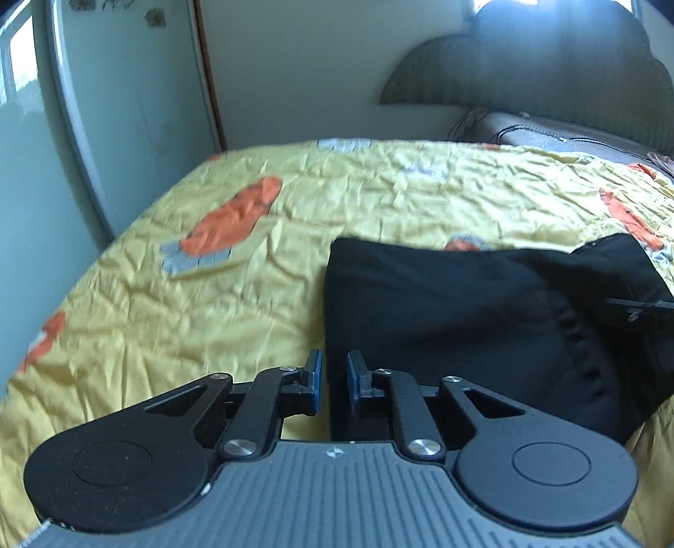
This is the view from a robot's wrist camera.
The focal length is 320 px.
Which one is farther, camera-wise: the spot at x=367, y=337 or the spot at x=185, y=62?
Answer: spot at x=185, y=62
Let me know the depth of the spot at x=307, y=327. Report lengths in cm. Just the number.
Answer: 22.7
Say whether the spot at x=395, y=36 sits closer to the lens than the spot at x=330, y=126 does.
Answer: Yes.
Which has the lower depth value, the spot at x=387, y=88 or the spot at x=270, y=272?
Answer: spot at x=270, y=272
